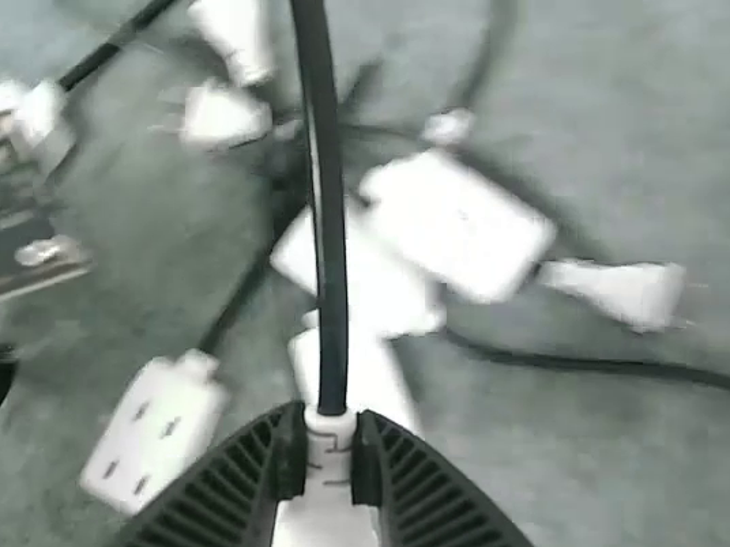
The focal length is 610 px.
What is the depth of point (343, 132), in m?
0.234
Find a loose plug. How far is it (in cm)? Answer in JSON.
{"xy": [619, 285], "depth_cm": 21.3}
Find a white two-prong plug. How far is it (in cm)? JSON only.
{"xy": [320, 538], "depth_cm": 13.0}
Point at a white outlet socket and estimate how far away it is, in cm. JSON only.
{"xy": [154, 427], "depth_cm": 20.7}
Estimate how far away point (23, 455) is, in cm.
22.9
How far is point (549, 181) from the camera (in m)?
0.228
